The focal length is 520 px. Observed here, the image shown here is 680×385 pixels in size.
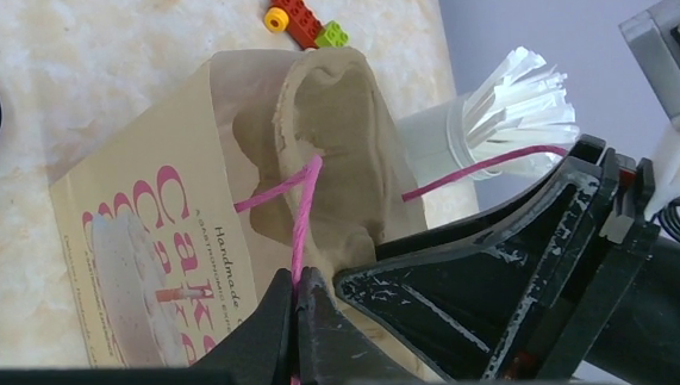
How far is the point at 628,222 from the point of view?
0.172 m

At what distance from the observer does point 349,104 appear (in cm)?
27.9

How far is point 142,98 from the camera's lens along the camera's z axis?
1.599 ft

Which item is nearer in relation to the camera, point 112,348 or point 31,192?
point 112,348

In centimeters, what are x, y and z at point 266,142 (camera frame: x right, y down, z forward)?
(-3.3, -2.2, 22.4)

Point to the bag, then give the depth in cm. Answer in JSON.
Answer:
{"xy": [143, 249], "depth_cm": 28.8}

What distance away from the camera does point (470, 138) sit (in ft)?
1.956

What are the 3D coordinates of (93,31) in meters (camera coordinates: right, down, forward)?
(-0.230, -0.150, 0.466)

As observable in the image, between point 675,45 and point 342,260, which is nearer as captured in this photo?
point 675,45

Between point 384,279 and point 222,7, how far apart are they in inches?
17.93

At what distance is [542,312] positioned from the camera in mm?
193

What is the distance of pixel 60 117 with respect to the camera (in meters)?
0.429

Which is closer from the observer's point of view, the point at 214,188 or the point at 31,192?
the point at 214,188

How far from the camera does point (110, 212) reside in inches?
12.35

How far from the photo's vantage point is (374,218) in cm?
28.0

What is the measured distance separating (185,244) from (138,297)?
0.269 feet

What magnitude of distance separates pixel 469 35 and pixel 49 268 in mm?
813

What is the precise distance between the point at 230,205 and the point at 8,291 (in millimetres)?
273
